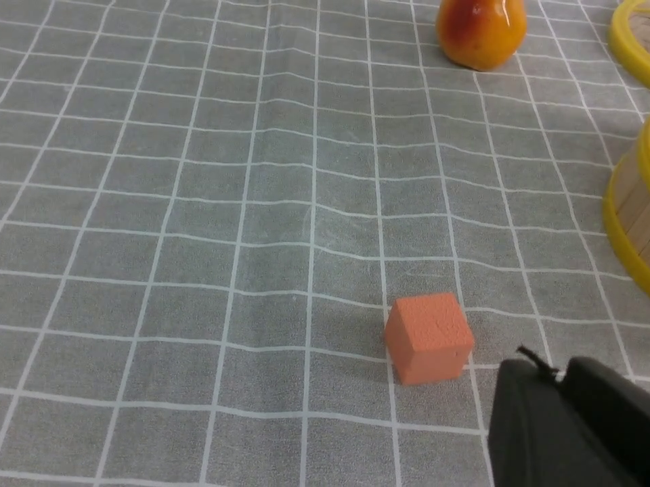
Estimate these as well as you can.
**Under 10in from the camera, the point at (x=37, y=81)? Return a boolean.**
False

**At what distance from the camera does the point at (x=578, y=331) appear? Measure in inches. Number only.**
15

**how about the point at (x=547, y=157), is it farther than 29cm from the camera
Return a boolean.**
True

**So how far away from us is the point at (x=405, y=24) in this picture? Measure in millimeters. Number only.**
606

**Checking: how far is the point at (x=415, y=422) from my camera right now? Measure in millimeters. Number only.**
326

